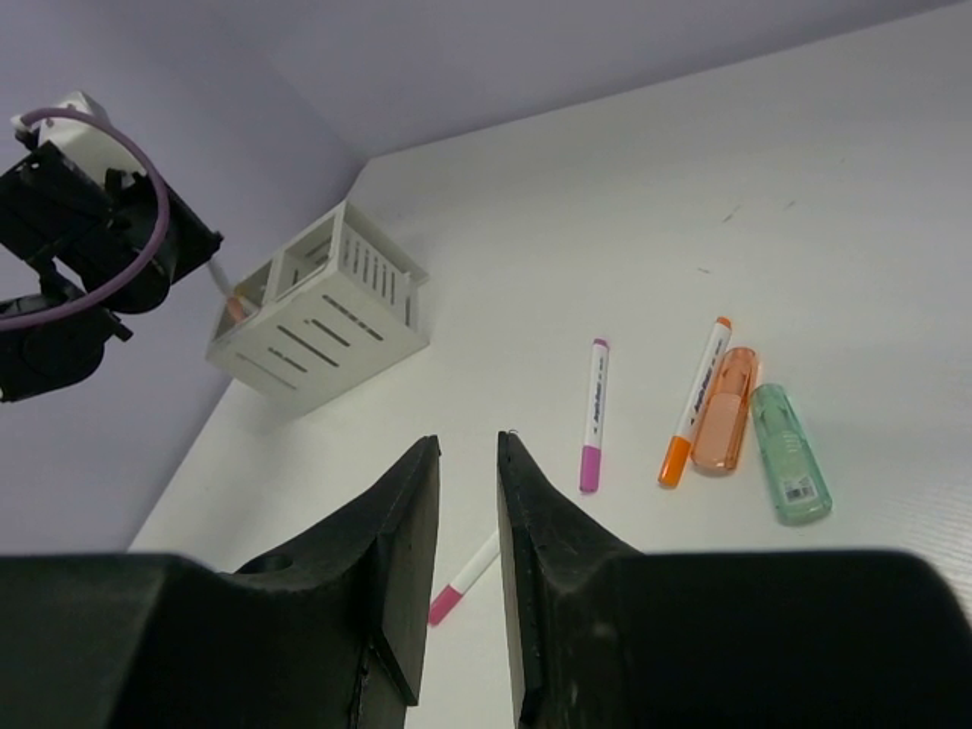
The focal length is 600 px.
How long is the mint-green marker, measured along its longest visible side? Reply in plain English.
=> 82 mm or so.
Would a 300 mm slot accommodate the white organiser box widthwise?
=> yes
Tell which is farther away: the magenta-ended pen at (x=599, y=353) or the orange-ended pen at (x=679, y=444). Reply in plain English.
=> Farther: the magenta-ended pen
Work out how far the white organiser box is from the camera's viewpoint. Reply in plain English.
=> About 549 mm.
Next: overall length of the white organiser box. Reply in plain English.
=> Around 213 mm long.
